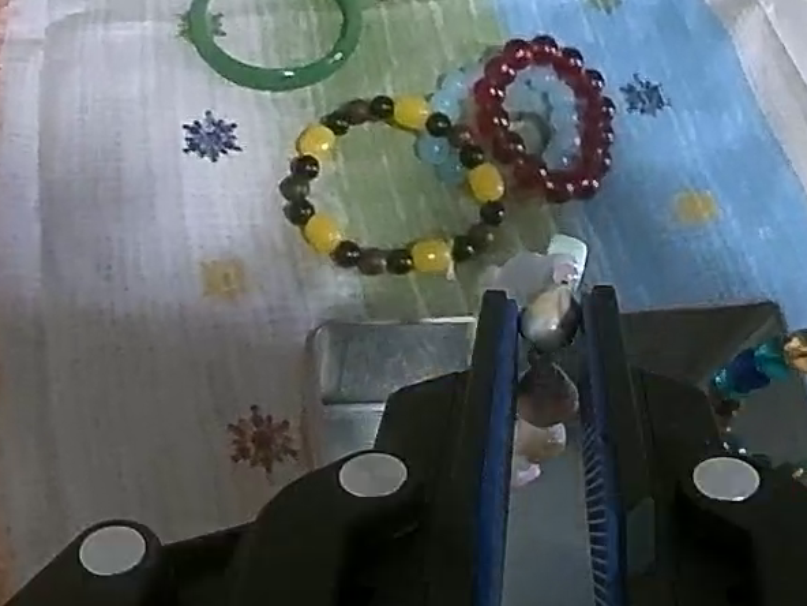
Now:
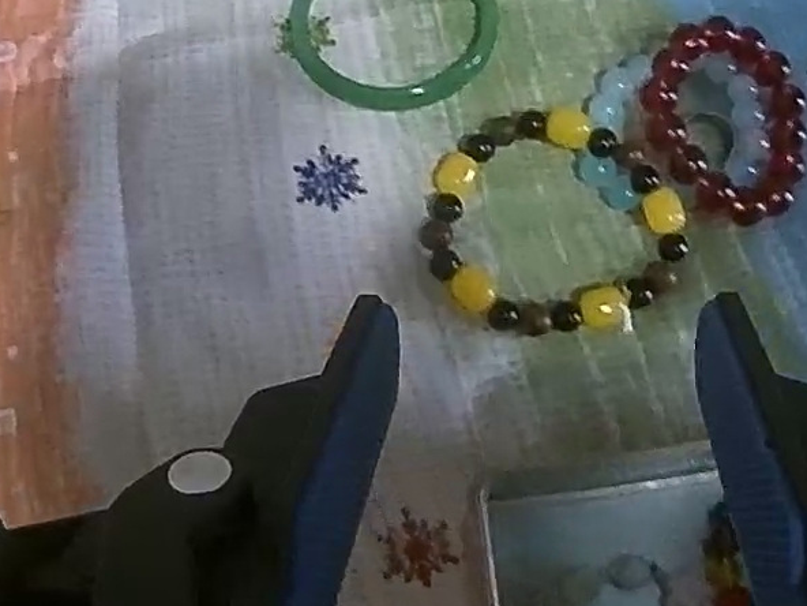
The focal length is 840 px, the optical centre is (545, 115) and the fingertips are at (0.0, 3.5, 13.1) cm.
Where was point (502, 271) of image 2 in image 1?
[349, 222]
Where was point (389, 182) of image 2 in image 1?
[260, 144]
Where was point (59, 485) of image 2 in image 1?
out of view
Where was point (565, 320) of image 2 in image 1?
[398, 263]
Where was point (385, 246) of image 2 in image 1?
[253, 193]
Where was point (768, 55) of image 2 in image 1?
[584, 71]
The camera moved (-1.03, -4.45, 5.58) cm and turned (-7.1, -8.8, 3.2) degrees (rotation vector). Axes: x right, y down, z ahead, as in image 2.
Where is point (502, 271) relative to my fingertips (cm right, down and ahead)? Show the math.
Same point in image 1: (349, 222)
Lens distortion: small
With the camera's turn undone = (349, 222) rotated by (7.1, 8.8, -3.2) degrees = (486, 123)
Shift in y = 123 − 271 = -148 px
Pixels from centre = 123 − 115 = 8 px
Depth = (focal length × move down − pixels from centre × move ahead) ÷ shift = (840 × (-4.45) − 8 × 5.58) ÷ (-148) = (-3738 − 44.64) ÷ (-148) = -3782.64 ÷ (-148) = 25.6 cm
Right of the camera = (x − centre x) × depth ÷ focal length = (502 − 545) × 25.6 ÷ 840 = -1.3 cm
Down from the camera = (y − centre y) × depth ÷ focal length = (271 − 115) × 25.6 ÷ 840 = 4.8 cm
From the fingertips = (right, down, depth) − fingertips = (-1.3, 4.8, 25.6) − (0.0, 3.5, 13.1) = (-1.3, 1.3, 12.5) cm
Between the fingers? no
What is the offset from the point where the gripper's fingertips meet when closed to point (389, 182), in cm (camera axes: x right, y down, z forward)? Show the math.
Same point in image 1: (260, 144)
Lens distortion: small
With the camera's turn undone = (260, 144) rotated by (7.1, 8.8, -3.2) degrees = (396, 52)
Shift in y = 52 − 182 = -130 px
Pixels from centre = 52 − 115 = -63 px
Depth = (focal length × move down − pixels from centre × move ahead) ÷ shift = (840 × (-4.45) − (-63) × 5.58) ÷ (-130) = (-3738 − (-351.54)) ÷ (-130) = -3386.46 ÷ (-130) = 26.0 cm
Right of the camera = (x − centre x) × depth ÷ focal length = (389 − 545) × 26.0 ÷ 840 = -4.8 cm
Down from the camera = (y − centre y) × depth ÷ focal length = (182 − 115) × 26.0 ÷ 840 = 2.1 cm
From the fingertips = (right, down, depth) − fingertips = (-4.8, 2.1, 26.0) − (0.0, 3.5, 13.1) = (-4.8, -1.4, 12.9) cm
Between the fingers? no
